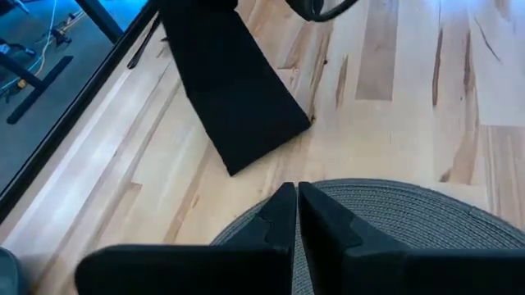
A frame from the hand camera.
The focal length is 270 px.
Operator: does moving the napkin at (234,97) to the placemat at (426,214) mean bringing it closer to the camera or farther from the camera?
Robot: closer
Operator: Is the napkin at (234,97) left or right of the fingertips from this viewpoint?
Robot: left
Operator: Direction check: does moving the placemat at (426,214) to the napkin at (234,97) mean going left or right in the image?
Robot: left
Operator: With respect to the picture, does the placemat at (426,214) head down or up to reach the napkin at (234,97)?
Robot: up
